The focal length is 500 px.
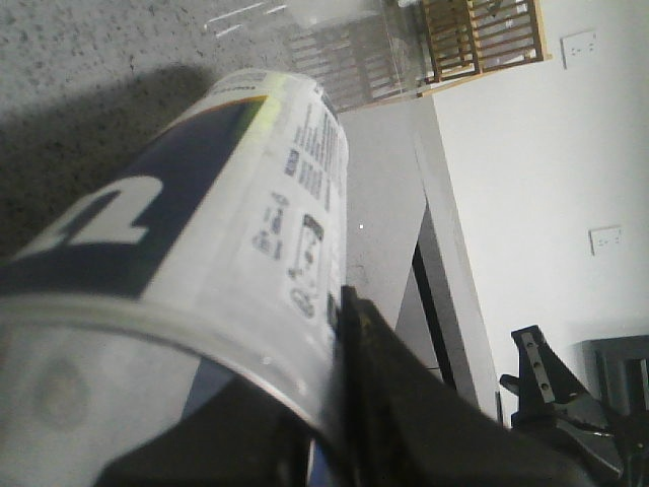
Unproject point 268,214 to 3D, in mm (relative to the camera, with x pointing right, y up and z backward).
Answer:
(-12, 1, -107)

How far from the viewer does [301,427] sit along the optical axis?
7.4cm

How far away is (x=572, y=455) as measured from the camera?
0.949 ft

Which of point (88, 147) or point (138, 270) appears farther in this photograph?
point (88, 147)

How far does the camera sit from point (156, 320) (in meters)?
0.07

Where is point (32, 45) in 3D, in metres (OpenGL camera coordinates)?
(-0.091, 0.055, -0.156)

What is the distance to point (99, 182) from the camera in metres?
0.17

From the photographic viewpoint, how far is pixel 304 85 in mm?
193

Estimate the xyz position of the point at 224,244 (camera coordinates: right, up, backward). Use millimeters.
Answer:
(-19, -4, -92)

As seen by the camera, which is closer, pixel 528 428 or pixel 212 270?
pixel 212 270

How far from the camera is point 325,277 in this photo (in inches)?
4.33

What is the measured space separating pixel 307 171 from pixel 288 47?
0.800 feet

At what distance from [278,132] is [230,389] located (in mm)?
84

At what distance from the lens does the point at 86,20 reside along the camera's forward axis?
0.585 feet

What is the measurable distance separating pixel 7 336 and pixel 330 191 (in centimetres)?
8.8

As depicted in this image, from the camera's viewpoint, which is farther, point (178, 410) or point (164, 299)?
point (178, 410)

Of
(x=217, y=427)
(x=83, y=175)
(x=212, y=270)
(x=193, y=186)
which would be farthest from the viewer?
(x=83, y=175)

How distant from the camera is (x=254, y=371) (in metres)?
0.07

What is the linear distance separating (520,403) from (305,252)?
0.26 meters

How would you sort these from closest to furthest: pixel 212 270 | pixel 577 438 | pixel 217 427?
pixel 217 427
pixel 212 270
pixel 577 438

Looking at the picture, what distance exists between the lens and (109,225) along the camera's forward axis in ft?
0.30

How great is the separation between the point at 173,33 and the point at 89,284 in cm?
18.1
